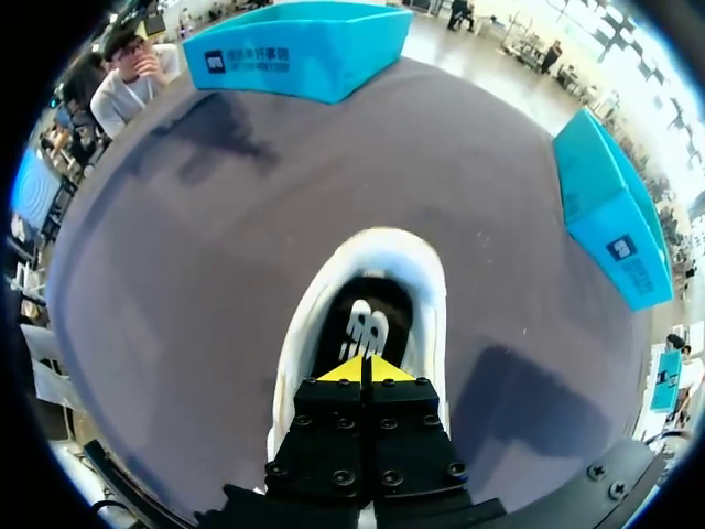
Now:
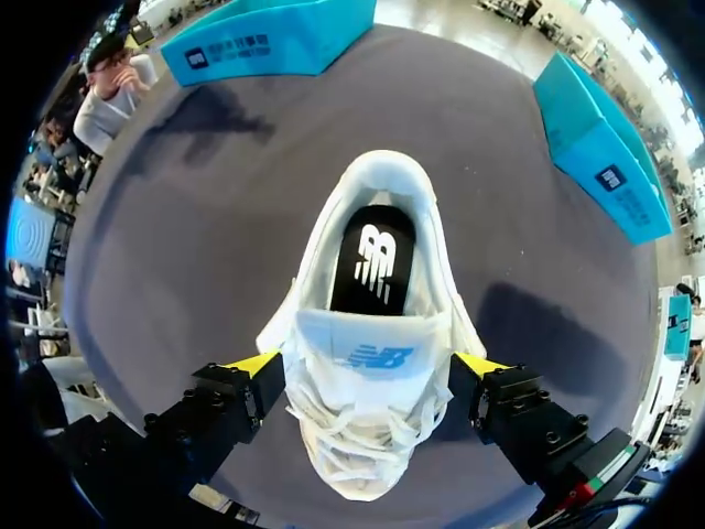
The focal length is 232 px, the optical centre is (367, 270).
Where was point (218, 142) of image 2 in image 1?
[217, 162]
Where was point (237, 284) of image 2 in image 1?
[216, 330]
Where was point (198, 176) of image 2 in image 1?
[192, 197]
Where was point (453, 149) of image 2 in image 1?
[466, 209]
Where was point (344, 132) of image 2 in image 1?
[352, 176]
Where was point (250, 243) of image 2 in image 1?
[235, 287]
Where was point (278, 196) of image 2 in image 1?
[270, 240]
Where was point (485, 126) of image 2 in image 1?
[501, 184]
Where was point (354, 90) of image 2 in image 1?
[369, 128]
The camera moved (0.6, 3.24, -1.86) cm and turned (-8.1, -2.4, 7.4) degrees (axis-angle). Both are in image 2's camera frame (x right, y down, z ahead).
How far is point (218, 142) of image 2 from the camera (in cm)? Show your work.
Same point in image 1: (217, 162)
Lens distortion: too large to triangulate
Depth by eye ≈ 23.6 cm
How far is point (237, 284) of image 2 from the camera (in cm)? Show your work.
Same point in image 1: (216, 330)
Lens distortion: too large to triangulate
Depth by eye ≈ 21.0 cm
